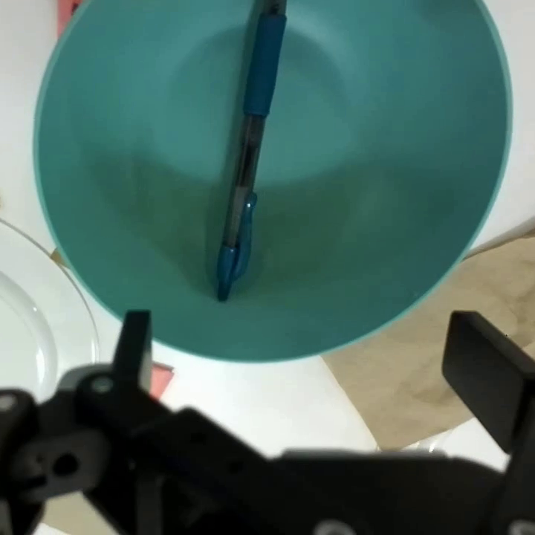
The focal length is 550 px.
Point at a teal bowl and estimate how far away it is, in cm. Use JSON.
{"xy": [383, 158], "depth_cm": 24.6}
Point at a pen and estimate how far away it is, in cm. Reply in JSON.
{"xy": [270, 27], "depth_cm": 22.2}
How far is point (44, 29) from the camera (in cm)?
23.4
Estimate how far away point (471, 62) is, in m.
0.19
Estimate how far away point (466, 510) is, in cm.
8.3
